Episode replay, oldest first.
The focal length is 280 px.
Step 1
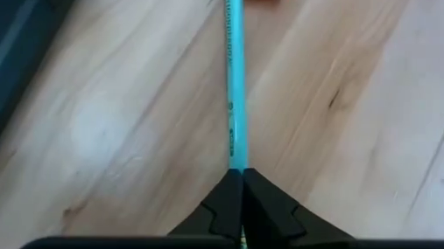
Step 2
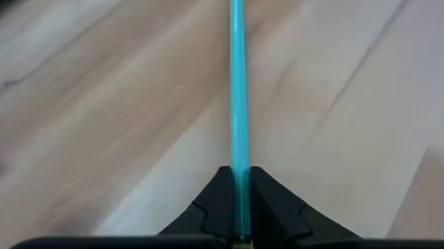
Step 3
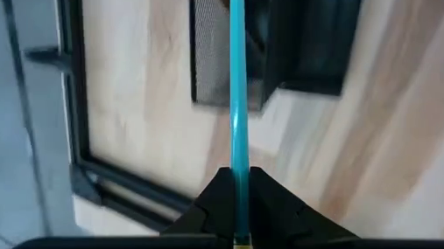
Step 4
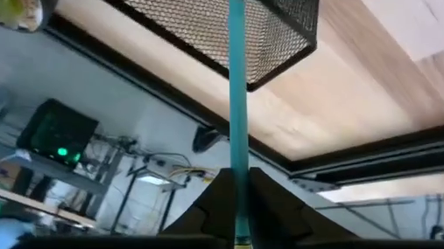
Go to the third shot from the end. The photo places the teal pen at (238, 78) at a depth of 11.8 cm.
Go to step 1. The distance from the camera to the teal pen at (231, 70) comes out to 11.3 cm.
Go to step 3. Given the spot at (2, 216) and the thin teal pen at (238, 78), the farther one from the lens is the spot at (2, 216).
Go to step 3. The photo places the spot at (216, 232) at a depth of 6.0 cm.
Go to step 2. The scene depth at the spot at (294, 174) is 10.7 cm.
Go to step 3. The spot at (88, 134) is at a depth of 41.5 cm.
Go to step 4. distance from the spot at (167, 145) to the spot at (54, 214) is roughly 115.6 cm
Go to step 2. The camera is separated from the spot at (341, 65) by 12.7 cm.
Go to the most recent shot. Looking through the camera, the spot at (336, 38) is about 24.9 cm away.
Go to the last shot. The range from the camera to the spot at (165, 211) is 326.0 cm.
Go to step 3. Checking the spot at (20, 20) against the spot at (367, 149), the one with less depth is the spot at (367, 149).
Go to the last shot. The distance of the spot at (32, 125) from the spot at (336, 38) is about 259.8 cm.
